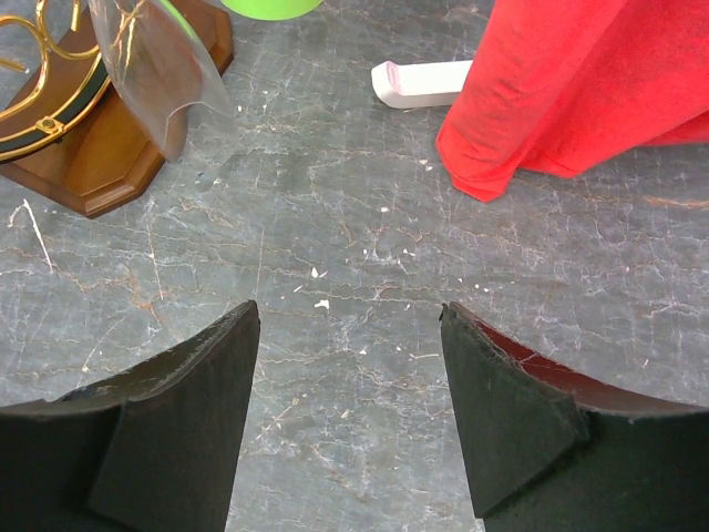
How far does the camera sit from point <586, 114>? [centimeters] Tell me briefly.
Along the camera's viewing axis, point <586, 114> is 27.7 cm out.
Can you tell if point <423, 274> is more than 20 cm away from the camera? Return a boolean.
true
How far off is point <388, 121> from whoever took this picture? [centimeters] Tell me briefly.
The range from the camera to point <388, 121> is 36.8 cm.
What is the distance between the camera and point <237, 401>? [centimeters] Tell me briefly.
From the lens, point <237, 401> is about 12.1 cm away.
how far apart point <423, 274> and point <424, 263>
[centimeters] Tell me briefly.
Point <423, 274> and point <424, 263> are 0.9 cm apart.
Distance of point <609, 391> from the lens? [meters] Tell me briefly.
Point <609, 391> lies at roughly 0.076 m from the camera.
